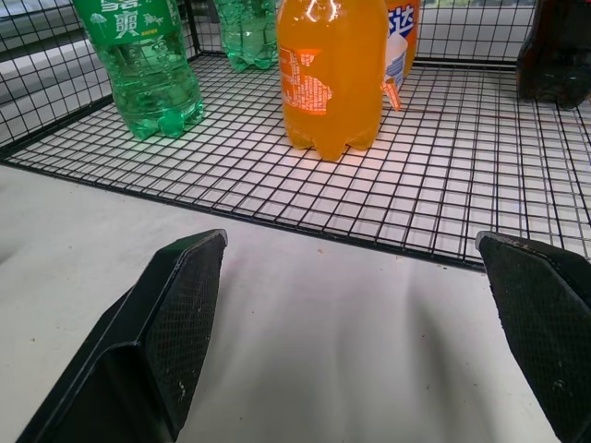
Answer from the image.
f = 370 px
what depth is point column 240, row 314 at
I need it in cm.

Estimated at 13.8 centimetres.

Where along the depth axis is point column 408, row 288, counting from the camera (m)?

Estimated at 0.141 metres.

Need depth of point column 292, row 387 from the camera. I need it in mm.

114 millimetres or so.

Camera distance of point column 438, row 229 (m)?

About 0.170 metres from the camera.

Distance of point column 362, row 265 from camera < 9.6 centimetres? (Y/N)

N.

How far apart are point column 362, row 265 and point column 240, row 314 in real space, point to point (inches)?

2.1 inches

